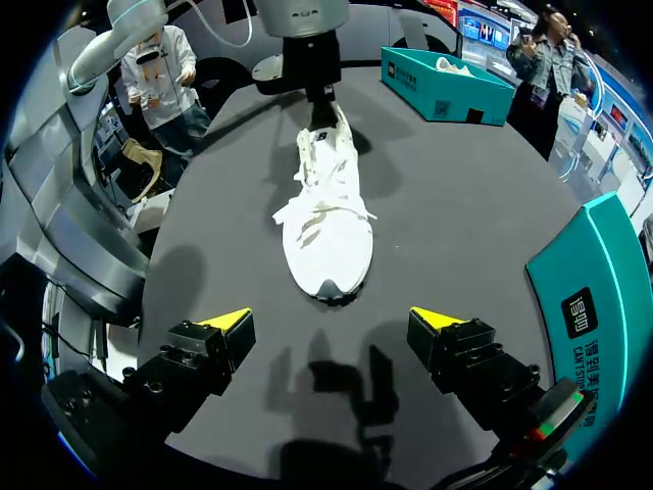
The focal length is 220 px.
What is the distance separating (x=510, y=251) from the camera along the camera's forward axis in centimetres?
24.1

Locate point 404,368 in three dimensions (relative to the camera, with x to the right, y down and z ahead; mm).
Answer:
(77, 140, 187)

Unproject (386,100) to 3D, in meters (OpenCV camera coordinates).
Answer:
(0.160, -0.389, 0.527)

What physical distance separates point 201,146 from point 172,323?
477 millimetres

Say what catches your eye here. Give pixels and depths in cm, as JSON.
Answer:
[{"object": "shoe", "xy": [329, 219], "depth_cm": 23.3}]

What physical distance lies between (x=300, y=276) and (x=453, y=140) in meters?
0.435

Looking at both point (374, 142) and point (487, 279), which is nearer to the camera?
point (487, 279)

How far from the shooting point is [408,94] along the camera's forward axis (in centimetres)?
48.6

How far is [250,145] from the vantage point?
0.448m

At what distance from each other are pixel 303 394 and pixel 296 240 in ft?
0.558

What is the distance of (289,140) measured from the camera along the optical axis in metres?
0.438

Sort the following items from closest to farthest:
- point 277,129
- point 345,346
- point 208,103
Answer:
point 345,346, point 277,129, point 208,103

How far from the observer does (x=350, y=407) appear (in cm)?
16.9

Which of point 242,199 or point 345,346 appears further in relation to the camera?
point 242,199

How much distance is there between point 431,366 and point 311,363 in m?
0.158

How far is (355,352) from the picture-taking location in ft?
0.670

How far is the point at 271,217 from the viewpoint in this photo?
317 mm

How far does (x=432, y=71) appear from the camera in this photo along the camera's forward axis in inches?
13.47
